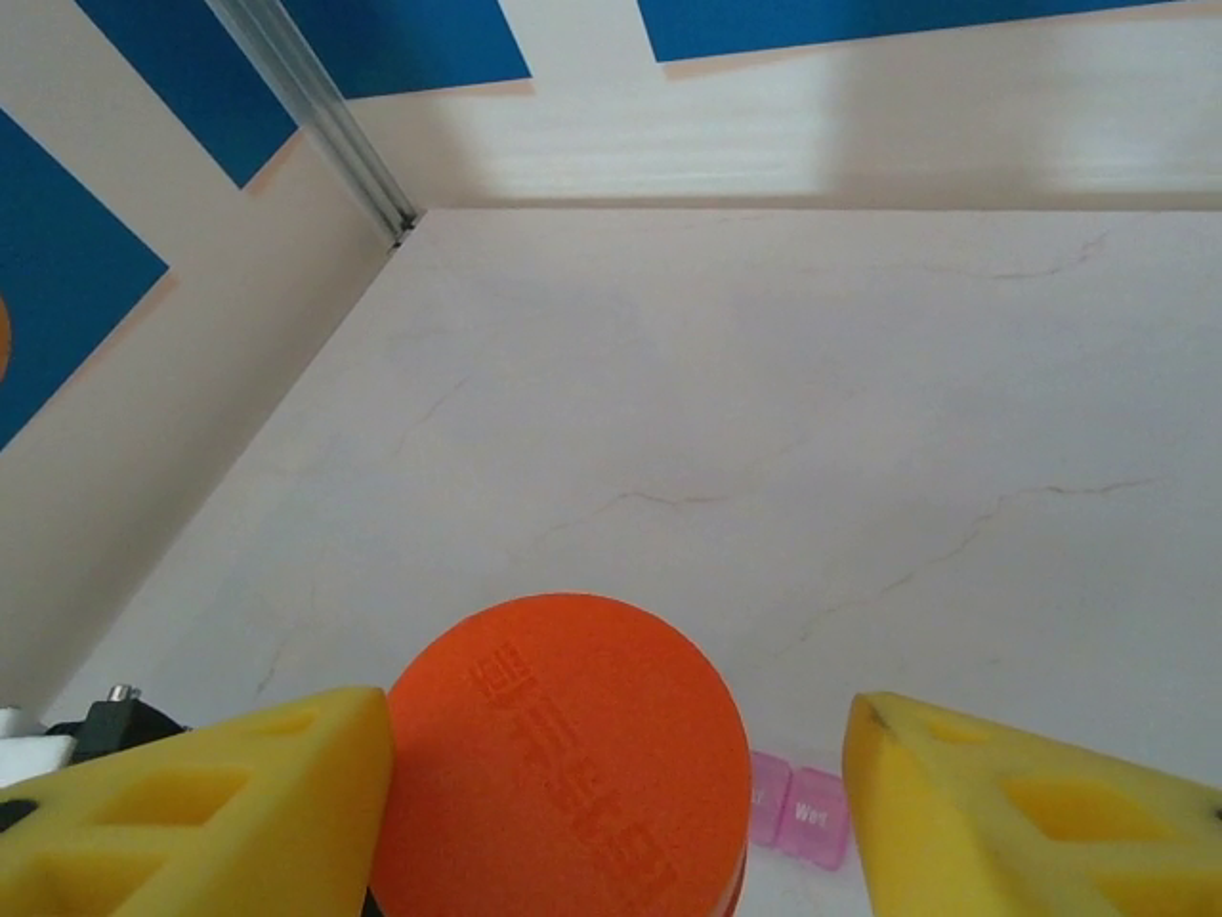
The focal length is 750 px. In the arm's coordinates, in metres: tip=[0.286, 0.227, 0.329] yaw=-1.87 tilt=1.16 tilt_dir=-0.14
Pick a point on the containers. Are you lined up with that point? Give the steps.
Containers: at (799, 807)
Spot straight below the gripper: (617, 726)
Offset right in the image ≈ -0.015 m, ignoring height (the point only appears right of the landing spot because of the viewpoint)
Offset up in the image ≈ 0.055 m, ignoring height (the point only appears below the landing spot because of the viewpoint)
Image right, in the arm's axes = (cos(yaw), sin(yaw)) = (cos(-1.87), sin(-1.87)) = (-0.295, -0.956)
Image up, in the arm's axes = (-sin(yaw), cos(yaw)) = (0.956, -0.295)
Move = offset right × image right + offset up × image up = -0.015 × (-0.295, -0.956) + 0.055 × (0.956, -0.295) = (0.057, -0.002) m
New position = tip + move = (0.286, 0.227) + (0.057, -0.002) = (0.343, 0.225) m
Length of the move = √(0.057² + (-0.002)²) = 0.057 m
Lined up (within 0.02 m)? 0.057 ≥ 0.02, so no
